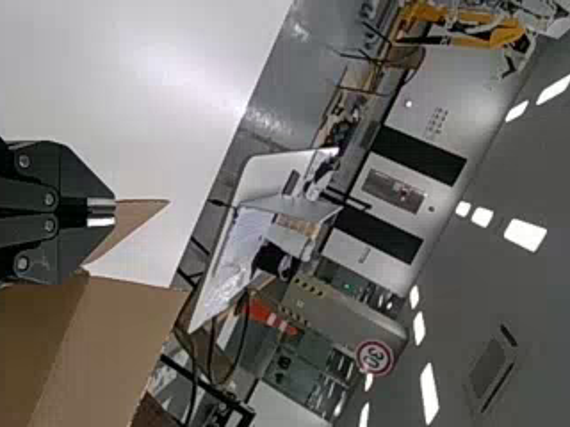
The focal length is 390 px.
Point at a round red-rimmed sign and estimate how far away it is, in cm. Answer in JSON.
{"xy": [374, 358], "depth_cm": 470.1}
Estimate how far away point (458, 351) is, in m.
4.82
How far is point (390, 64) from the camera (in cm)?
402.6
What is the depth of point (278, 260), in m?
1.58
